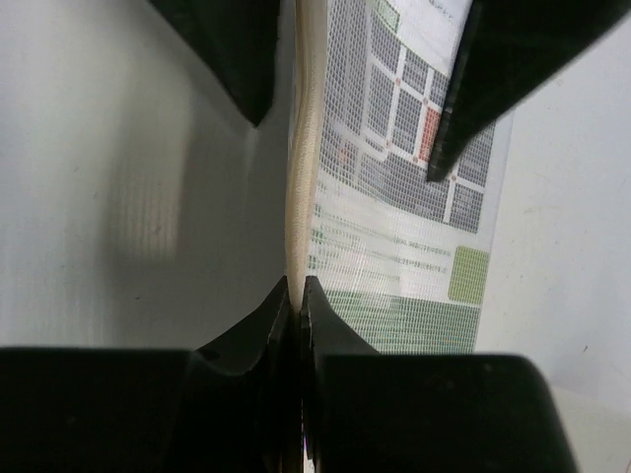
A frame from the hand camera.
Operator: How far away does the spot at 409,101 sit from the point where this was shot?
Robot: 23.4 cm
Operator: How far away does the spot at 273,315 sit from the point where this was shot?
Robot: 10.1 cm
Operator: How far away does the spot at 261,133 sit from the point where this was shot?
Robot: 18.5 cm
Operator: How far away does the spot at 164,187 sit from the point where this was shot?
Robot: 16.2 cm
Operator: How far away does the spot at 76,56 sit from the point where this was shot?
Robot: 14.2 cm
Operator: How far away does the spot at 201,116 sit from the point where this was shot?
Robot: 16.9 cm
Operator: How far back from the lens is the spot at 380,34?
Robot: 21.7 cm
